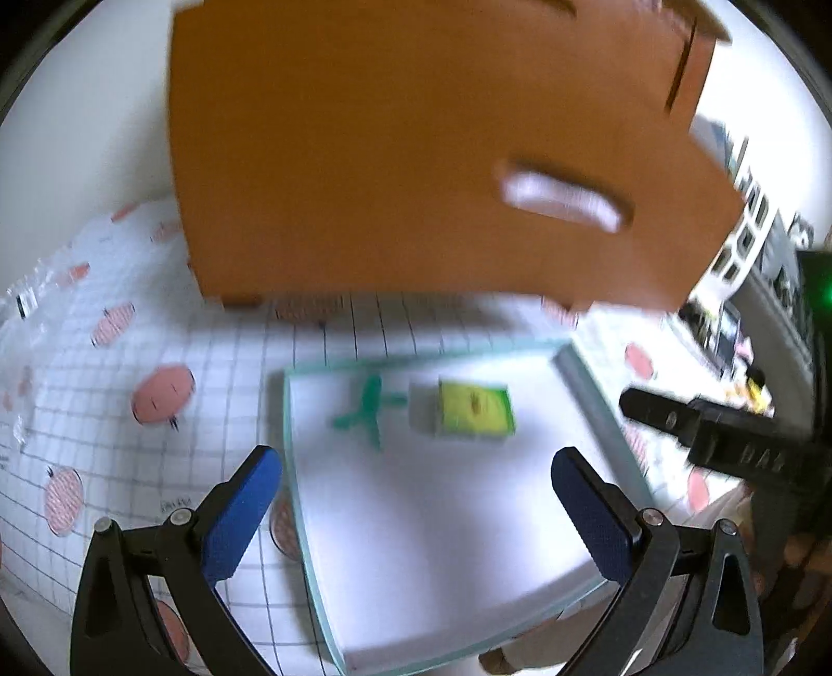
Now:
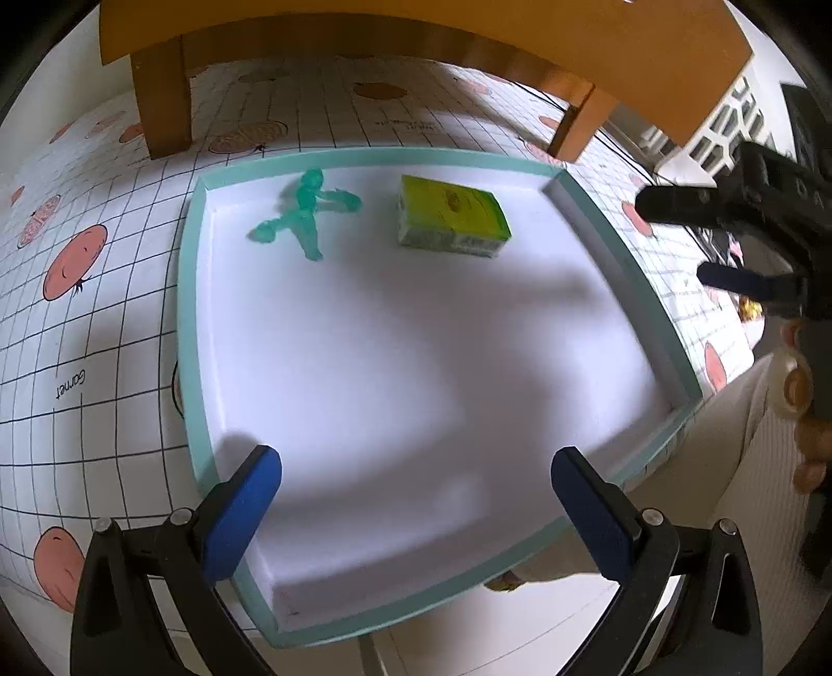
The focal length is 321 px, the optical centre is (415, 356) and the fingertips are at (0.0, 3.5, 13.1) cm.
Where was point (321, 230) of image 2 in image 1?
[381, 427]
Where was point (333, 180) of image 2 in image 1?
[388, 382]
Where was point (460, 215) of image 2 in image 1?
[479, 417]
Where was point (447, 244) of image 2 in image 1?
[470, 438]
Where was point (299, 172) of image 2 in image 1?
[361, 374]
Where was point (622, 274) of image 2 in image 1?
[611, 441]
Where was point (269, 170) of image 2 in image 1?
[338, 371]
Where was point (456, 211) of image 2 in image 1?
[477, 414]
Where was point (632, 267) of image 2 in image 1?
[619, 439]
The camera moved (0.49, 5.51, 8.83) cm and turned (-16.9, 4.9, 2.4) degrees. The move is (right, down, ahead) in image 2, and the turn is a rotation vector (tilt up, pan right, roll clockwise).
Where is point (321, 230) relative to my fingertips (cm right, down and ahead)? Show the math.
Same point in image 1: (381, 427)
Lens distortion: too large to triangulate
Depth by eye ≈ 17.3 cm
Right of the camera ≈ -5.5 cm
Down from the camera ≈ -7.4 cm
Offset = (right, down, depth) − fingertips = (-5.5, -7.4, 17.3) − (0.0, 3.5, 13.1) = (-5.5, -10.9, 4.2) cm
Is that point where the fingertips would close? no
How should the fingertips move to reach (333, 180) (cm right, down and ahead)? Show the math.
Same point in image 1: (388, 382)
Lens distortion: too large to triangulate
Depth by eye ≈ 18.5 cm
Right of the camera ≈ -5.4 cm
Down from the camera ≈ -11.7 cm
Offset = (right, down, depth) − fingertips = (-5.4, -11.7, 18.5) − (0.0, 3.5, 13.1) = (-5.4, -15.2, 5.4) cm
Is that point where the fingertips would close? no
